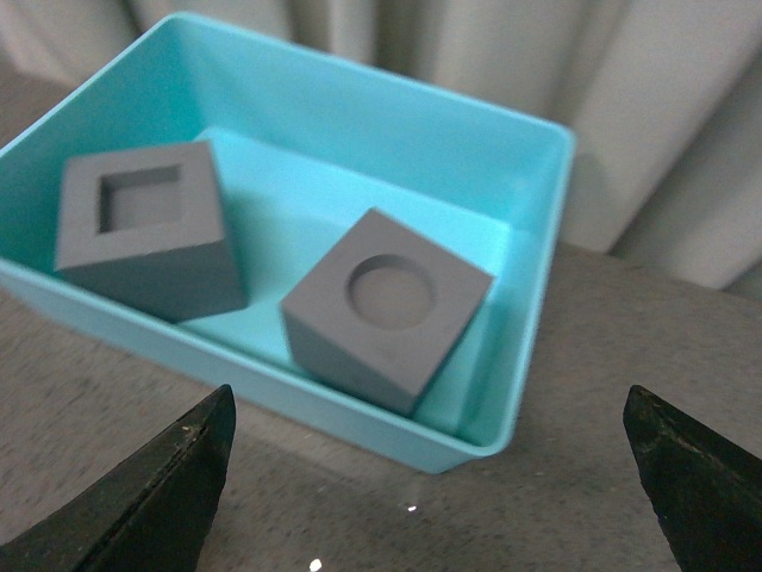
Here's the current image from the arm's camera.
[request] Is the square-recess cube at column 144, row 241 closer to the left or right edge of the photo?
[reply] left
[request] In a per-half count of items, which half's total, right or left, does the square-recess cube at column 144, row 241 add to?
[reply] left
